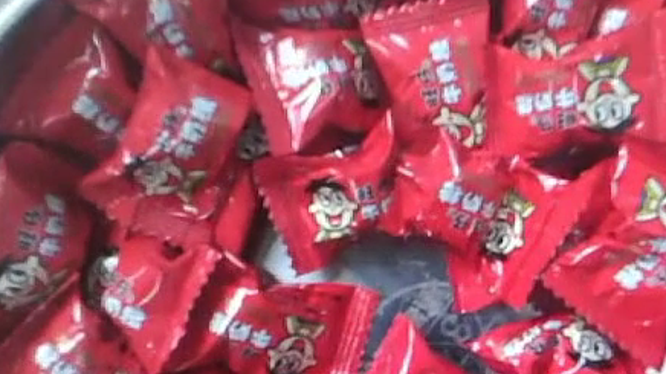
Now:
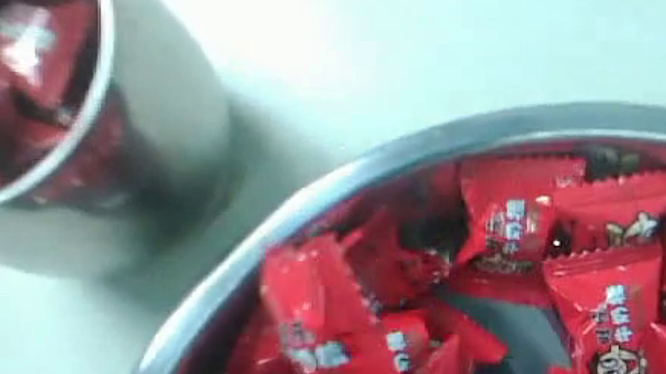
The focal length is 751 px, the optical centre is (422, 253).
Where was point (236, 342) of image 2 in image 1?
[12, 103]
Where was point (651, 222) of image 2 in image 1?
out of view
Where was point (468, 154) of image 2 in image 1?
out of view
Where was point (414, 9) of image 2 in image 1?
out of view
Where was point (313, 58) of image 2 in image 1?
out of view
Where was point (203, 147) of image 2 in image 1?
out of view
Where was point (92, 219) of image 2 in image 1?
out of view
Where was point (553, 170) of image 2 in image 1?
out of view
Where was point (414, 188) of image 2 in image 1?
out of view
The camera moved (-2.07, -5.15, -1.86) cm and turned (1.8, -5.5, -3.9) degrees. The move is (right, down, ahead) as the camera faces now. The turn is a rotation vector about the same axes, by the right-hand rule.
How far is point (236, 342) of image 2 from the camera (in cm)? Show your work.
Match in image 1: (12, 103)
Lens distortion: small
With the camera's turn undone = (12, 103) rotated by (-1.8, 5.5, 3.9) degrees = (113, 110)
Shift in y = 110 - 342 = -232 px
Pixels from centre = 110 - 253 = -143 px
Depth = (focal length * move down - pixels from centre * move ahead) / shift = (751 * (-5.15) - (-143) * (-1.86)) / (-232) = (-3867.65 - 265.98) / (-232) = -4133.63 / (-232) = 17.8 cm
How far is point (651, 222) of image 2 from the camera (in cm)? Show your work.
Match in image 1: out of view, so can't triangulate
Depth by eye: about 17.5 cm
